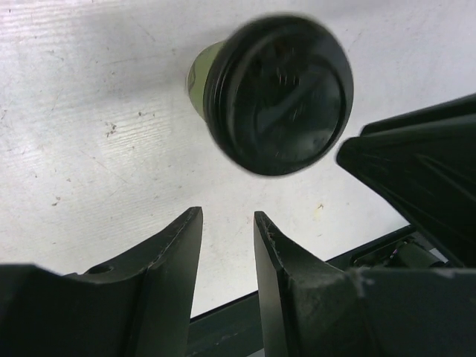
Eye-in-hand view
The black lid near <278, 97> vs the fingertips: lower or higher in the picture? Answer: higher
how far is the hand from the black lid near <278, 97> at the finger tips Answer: 2.5 inches
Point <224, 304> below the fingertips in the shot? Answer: yes
